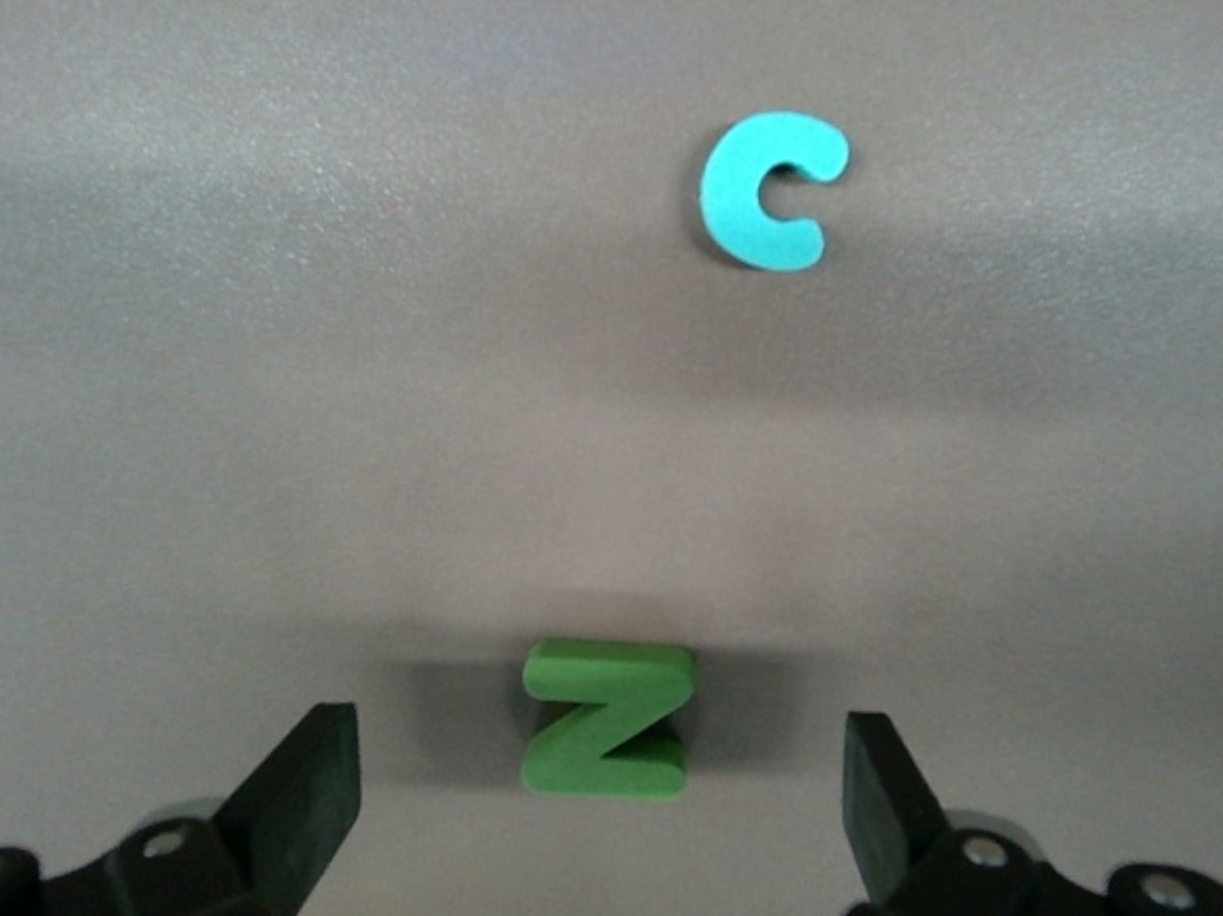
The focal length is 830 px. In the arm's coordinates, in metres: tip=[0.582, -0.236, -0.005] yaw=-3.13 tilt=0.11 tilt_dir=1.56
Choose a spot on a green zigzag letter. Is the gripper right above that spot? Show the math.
Green zigzag letter: at (597, 753)
Going straight down, the gripper lands at: (602, 749)
Gap right in the image ~ -0.001 m
Gap up in the image ~ 0.003 m
Image right, in the arm's axes = (cos(yaw), sin(yaw)) = (cos(-3.13), sin(-3.13)) = (-1.000, -0.012)
Image up, in the arm's axes = (-sin(yaw), cos(yaw)) = (0.012, -1.000)
Move = gap right * image right + gap up * image up = -0.001 * (-1.000, -0.012) + 0.003 * (0.012, -1.000) = (0.001, -0.003) m
Goal = tip + move = (0.582, -0.236) + (0.001, -0.003) = (0.583, -0.239) m
Distance to move = sqrt(0.001**2 + (-0.003)**2) = 0.003 m
Lined up (within 0.02 m)? 0.003 < 0.02, so yes
